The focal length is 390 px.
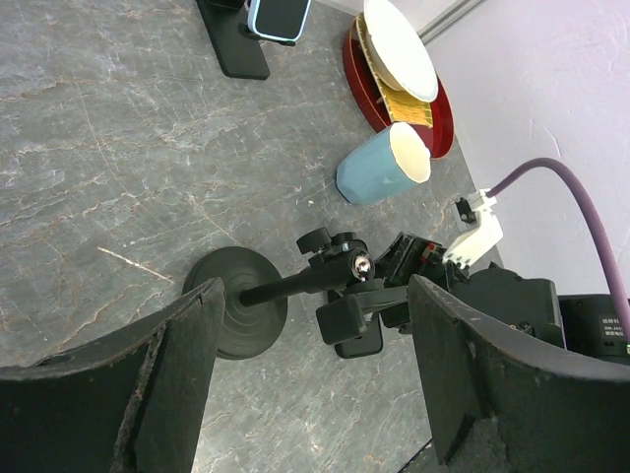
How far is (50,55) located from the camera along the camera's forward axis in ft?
1.116

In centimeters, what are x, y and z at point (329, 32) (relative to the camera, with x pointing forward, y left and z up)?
(64.5, -1.4, 34.6)

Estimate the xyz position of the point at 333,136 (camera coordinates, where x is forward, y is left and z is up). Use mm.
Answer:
(570, -18, 150)

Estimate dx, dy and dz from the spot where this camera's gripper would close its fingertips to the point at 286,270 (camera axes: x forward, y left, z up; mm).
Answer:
(295, 37, -19)

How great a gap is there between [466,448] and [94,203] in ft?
1.118

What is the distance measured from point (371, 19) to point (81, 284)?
22.29 inches

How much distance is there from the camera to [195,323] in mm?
114

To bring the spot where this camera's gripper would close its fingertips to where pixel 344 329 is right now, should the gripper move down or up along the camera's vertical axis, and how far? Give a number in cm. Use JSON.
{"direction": "down", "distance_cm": 3.7}

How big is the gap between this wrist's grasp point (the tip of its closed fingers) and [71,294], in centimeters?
24.7

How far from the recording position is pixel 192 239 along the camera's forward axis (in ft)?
1.244

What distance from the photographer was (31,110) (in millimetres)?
318

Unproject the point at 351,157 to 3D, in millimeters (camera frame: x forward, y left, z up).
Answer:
(515, -42, 108)

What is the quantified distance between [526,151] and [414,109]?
28.3 centimetres

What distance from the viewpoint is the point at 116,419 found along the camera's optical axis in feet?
0.232

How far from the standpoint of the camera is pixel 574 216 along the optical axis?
0.756 metres

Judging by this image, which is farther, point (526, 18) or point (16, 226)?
point (526, 18)

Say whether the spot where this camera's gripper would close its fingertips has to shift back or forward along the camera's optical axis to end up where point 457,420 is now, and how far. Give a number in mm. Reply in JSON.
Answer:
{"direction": "back", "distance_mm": 52}

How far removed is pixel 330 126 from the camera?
573 millimetres

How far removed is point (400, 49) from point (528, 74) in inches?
11.79

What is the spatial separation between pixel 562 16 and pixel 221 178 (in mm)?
739

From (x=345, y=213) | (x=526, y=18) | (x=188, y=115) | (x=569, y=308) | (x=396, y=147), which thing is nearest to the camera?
(x=569, y=308)

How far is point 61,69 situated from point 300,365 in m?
0.367

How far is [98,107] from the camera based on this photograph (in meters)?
0.356

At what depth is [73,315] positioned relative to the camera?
29.6 centimetres

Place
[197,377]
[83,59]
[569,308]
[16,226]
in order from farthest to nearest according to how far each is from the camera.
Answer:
1. [83,59]
2. [569,308]
3. [16,226]
4. [197,377]

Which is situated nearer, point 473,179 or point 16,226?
point 16,226

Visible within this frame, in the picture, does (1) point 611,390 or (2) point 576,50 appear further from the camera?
(2) point 576,50
